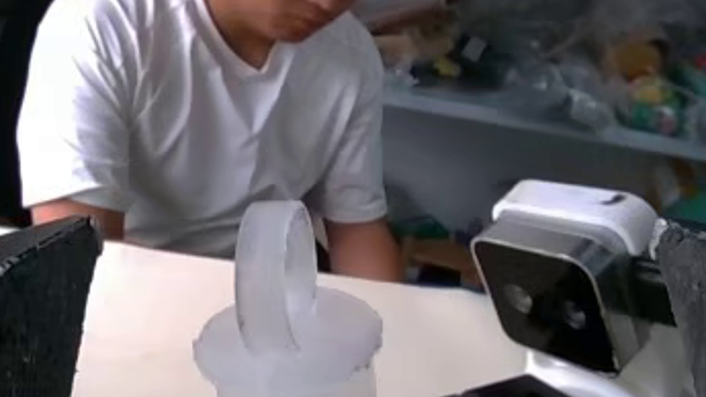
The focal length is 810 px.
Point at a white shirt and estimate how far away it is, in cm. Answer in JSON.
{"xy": [148, 123], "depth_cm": 92.4}
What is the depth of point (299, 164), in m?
1.055
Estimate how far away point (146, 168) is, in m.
0.949
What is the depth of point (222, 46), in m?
0.930
